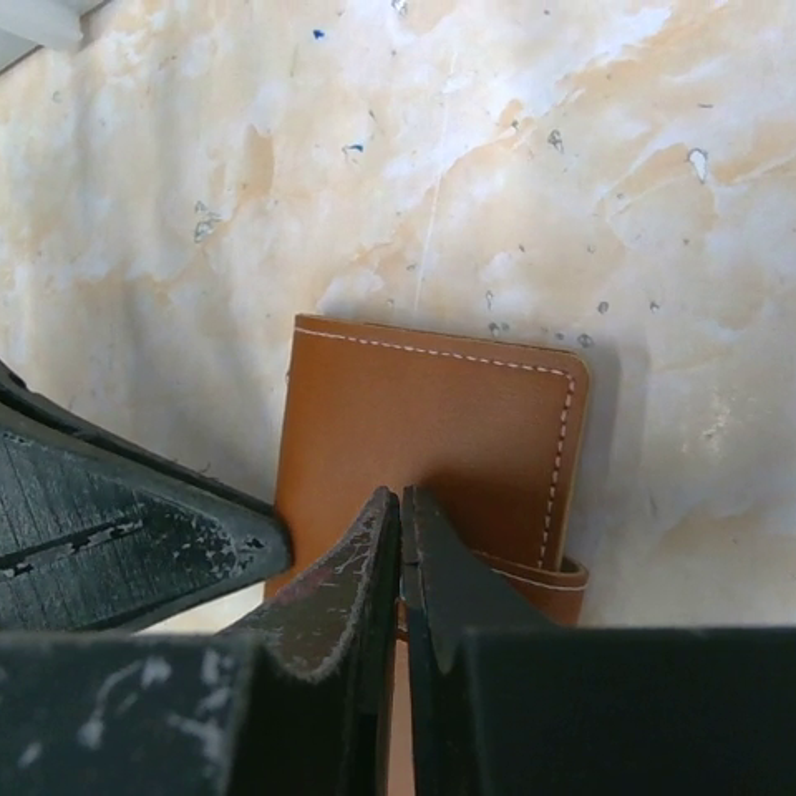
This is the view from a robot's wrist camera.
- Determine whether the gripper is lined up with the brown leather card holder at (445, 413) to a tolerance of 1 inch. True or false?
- true
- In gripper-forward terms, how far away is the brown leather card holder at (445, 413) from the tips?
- 15 millimetres
